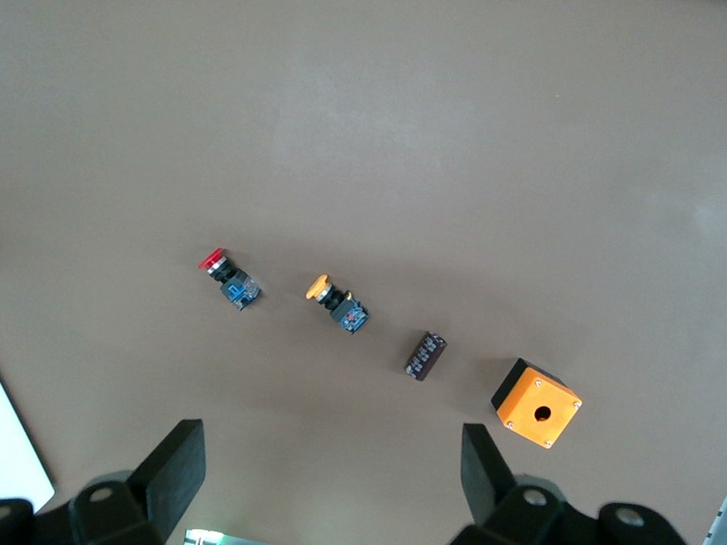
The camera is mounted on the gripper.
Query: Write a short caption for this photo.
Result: Small electrical parts and a box lie spread out on a plain grey surface in front of a gripper.
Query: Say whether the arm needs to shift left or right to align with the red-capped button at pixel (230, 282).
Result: left
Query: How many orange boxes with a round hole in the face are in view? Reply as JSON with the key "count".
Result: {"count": 1}
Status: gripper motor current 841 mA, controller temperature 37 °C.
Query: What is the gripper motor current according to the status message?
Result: The gripper motor current is 841 mA.
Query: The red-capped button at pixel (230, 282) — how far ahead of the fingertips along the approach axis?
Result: 39.0cm
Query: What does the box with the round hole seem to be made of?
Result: Probably plastic
